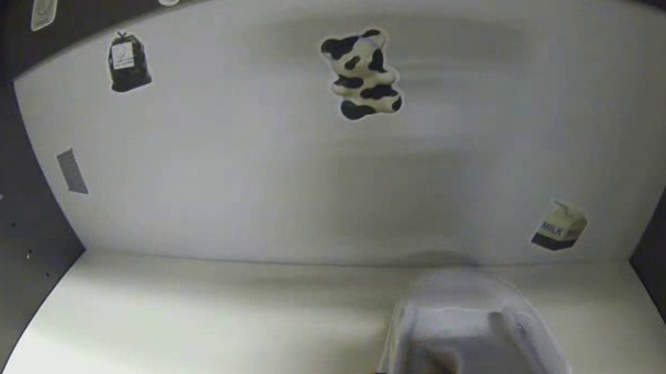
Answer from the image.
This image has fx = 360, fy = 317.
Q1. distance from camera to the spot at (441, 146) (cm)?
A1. roughly 18.5 cm

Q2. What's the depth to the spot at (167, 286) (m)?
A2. roughly 0.250 m

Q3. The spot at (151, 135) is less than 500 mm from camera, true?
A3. yes

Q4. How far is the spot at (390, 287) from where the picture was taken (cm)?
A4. roughly 22.4 cm

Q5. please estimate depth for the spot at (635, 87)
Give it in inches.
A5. roughly 5.3 in

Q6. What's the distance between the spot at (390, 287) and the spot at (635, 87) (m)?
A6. roughly 0.214 m

